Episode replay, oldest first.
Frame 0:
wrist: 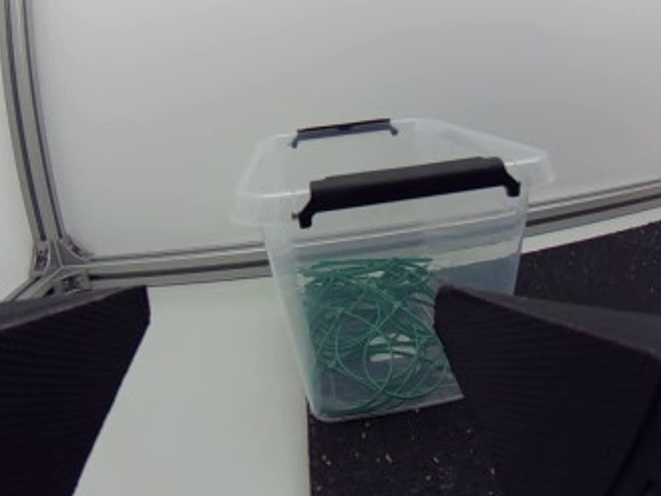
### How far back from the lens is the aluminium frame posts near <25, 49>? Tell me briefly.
It's roughly 19 inches from the lens.

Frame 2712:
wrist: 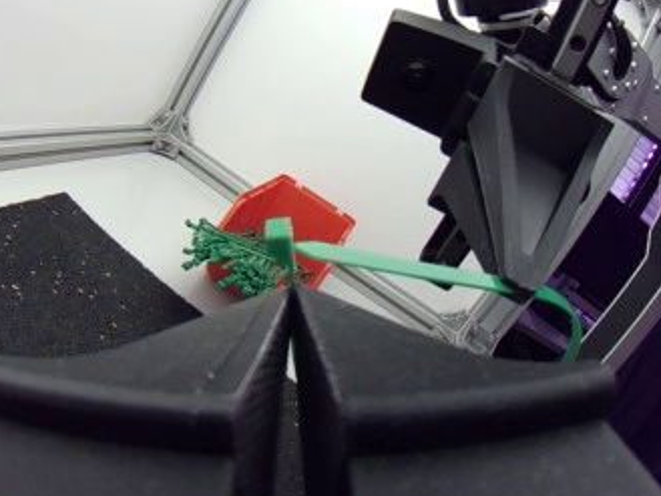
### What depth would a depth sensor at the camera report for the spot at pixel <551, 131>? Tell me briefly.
It's about 6 inches away.

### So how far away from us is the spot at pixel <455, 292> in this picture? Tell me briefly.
Somewhere near 33 inches.

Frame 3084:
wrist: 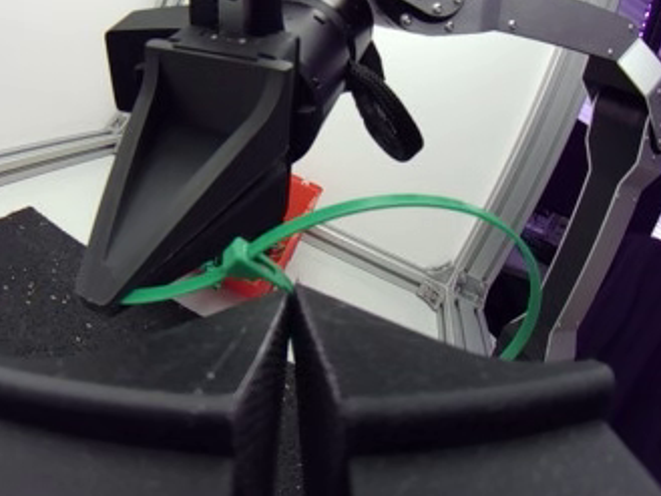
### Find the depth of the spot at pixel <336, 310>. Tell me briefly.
3 inches or so.

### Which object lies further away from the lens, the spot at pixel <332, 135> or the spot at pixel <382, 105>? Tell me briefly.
Probably the spot at pixel <332, 135>.

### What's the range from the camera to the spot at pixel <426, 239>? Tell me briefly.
It's 33 inches away.

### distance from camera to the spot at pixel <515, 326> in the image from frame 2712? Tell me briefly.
52 inches from the camera.

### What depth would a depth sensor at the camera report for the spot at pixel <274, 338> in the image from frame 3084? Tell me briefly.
I'd say 3 inches.

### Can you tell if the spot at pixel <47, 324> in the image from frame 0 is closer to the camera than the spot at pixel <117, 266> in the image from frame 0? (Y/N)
Y.

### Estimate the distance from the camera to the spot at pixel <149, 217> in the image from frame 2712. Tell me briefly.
25 inches or so.

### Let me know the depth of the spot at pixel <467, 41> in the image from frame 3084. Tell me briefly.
Approximately 28 inches.

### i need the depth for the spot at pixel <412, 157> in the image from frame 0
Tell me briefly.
19 inches.

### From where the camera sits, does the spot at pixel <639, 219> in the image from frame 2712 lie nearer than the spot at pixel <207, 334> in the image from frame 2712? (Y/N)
N.

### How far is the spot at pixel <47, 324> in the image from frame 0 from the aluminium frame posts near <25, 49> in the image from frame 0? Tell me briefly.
Around 25 inches, point to point.

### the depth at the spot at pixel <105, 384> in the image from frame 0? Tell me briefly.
Approximately 3 inches.

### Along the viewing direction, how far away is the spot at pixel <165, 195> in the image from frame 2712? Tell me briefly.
Its depth is about 28 inches.

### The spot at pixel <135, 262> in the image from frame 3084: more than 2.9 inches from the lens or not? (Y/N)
Y.

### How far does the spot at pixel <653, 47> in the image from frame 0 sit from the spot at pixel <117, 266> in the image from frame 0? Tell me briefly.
Around 37 inches, point to point.

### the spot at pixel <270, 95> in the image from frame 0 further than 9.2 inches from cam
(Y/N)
Y.

